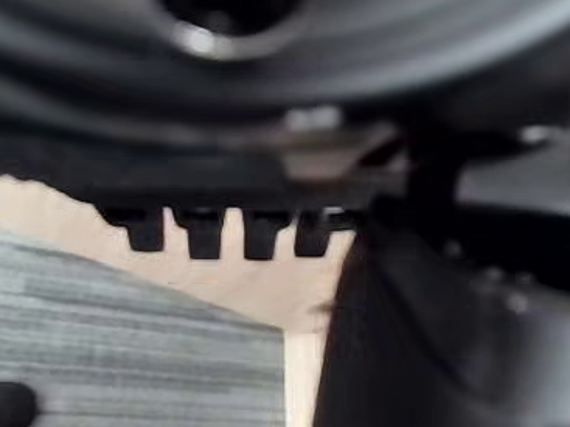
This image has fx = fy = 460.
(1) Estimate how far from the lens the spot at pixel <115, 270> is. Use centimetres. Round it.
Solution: About 62 cm
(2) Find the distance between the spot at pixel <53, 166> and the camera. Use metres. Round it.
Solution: About 0.06 m
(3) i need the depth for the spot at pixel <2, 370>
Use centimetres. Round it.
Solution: About 50 cm
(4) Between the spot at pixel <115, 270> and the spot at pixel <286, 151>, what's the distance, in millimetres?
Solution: About 621 mm
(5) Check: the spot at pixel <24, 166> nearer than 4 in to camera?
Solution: Yes
